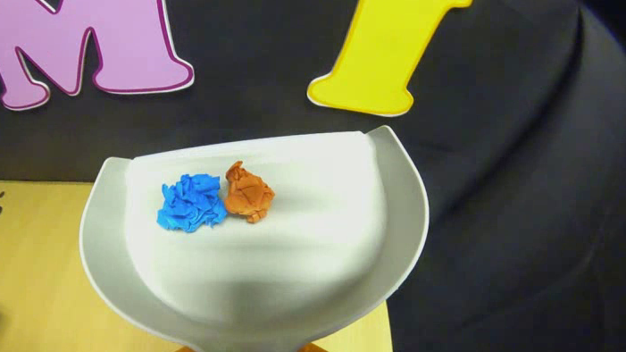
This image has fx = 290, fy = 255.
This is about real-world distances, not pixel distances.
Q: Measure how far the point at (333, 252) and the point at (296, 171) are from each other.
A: About 59 mm.
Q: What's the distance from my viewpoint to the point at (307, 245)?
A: About 149 mm.
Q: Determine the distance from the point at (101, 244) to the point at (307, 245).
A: About 115 mm.
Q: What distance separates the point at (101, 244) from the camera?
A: About 119 mm.
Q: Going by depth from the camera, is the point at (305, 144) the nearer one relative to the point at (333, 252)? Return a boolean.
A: False
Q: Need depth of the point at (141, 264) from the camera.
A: About 133 mm.
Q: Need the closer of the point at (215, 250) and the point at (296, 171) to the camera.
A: The point at (215, 250).
